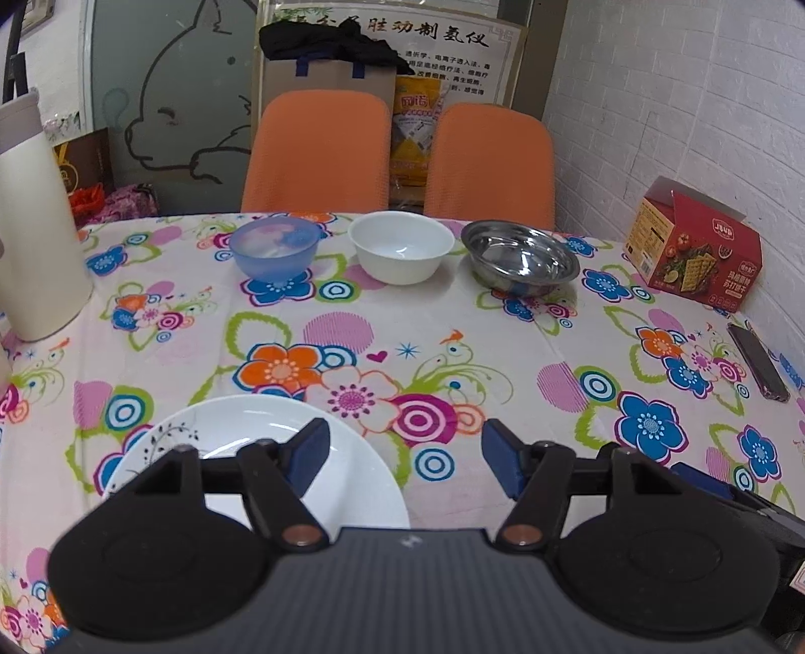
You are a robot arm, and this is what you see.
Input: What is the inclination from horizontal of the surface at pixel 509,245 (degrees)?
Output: 34°
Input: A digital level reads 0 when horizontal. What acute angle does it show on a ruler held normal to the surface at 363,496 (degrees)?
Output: 38°
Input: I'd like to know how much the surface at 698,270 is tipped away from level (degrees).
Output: 89°
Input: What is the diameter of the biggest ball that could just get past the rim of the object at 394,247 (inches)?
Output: 4.2 inches
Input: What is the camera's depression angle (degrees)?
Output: 40°
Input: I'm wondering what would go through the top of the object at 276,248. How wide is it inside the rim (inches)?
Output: 3.7 inches
